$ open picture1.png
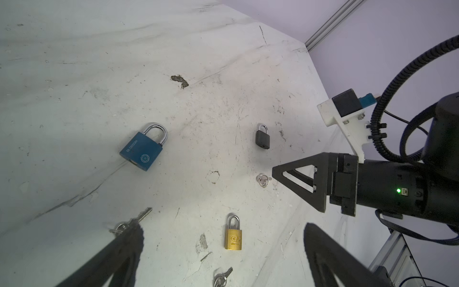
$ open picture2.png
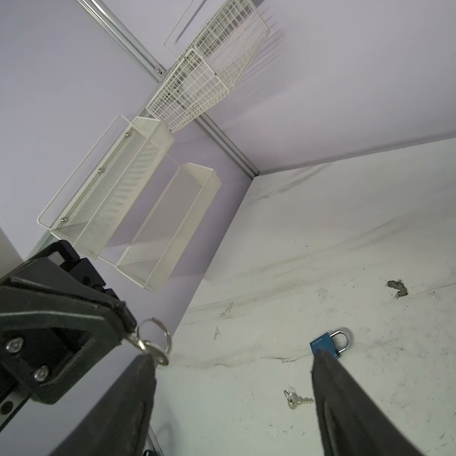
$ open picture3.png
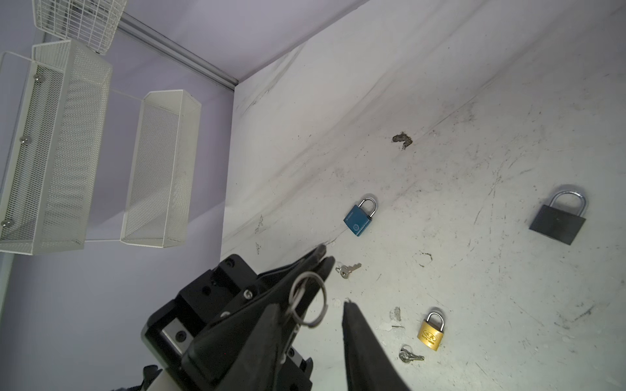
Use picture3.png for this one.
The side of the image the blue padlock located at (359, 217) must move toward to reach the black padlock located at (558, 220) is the right.
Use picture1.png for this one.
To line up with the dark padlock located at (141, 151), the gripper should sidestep left.
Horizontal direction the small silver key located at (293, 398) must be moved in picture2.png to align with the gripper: left.
